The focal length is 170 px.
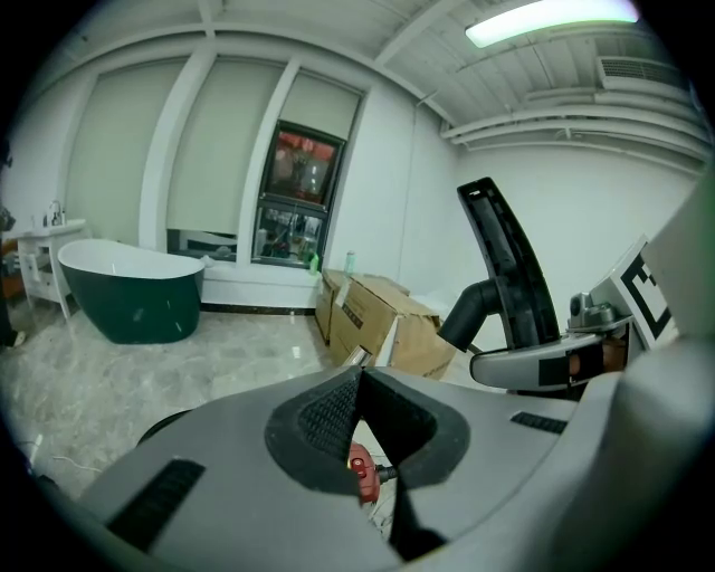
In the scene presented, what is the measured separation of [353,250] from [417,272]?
0.946 m

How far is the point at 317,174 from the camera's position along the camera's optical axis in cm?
156.2

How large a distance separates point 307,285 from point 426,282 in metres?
1.562

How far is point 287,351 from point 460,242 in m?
2.230

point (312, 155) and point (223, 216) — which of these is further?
point (312, 155)

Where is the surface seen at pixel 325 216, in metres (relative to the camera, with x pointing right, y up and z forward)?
(-0.379, 0.720, 1.726)

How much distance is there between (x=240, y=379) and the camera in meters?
0.804

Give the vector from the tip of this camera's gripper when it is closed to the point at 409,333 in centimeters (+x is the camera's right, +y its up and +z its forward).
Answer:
(21.1, -17.6, 62.0)

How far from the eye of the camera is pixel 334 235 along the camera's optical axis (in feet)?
5.057

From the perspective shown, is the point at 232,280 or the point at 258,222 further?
the point at 258,222

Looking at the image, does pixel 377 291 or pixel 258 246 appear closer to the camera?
pixel 377 291

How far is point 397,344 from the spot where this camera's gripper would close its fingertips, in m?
0.651

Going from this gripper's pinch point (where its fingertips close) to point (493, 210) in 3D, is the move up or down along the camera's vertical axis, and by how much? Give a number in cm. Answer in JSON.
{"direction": "up", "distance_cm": 13.1}

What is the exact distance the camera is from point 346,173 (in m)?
1.406

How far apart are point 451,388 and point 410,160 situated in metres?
2.156

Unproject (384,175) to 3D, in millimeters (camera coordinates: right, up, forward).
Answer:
(244, 1092, 1545)

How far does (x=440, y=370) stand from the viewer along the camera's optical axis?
1.082 m

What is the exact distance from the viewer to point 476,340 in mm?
1660

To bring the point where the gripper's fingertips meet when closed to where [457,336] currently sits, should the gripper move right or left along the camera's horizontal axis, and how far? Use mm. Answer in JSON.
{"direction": "right", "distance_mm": 86}

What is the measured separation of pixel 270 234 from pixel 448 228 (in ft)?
7.232

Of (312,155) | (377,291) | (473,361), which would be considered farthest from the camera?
(312,155)

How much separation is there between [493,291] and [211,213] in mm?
1861

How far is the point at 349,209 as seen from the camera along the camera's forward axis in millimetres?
1515

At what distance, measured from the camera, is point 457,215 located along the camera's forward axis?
1974 mm

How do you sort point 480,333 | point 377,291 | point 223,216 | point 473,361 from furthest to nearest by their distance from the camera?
point 480,333 → point 223,216 → point 377,291 → point 473,361

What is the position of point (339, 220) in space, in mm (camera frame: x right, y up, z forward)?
(-203, 582, 1512)

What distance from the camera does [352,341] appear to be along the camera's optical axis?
0.869 m
